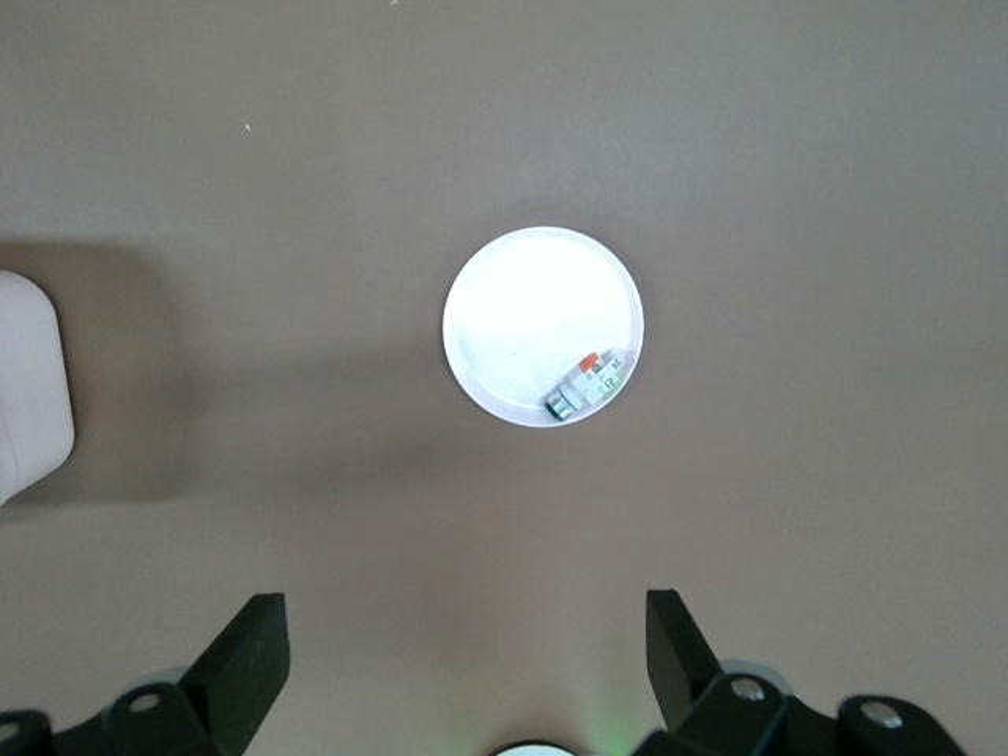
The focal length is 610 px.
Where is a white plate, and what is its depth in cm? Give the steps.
Location: (544, 298)
Opposite edges: (443, 326), (643, 326)
Size in the image = 643 − 443 = 200 px
Real size ≈ 18.5 cm
Depth = focal length × real size / size in the image = 610 × 18.5 / 200 = 56.4 cm
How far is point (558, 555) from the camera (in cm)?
62.6
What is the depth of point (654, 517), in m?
0.618
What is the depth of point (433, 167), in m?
0.546
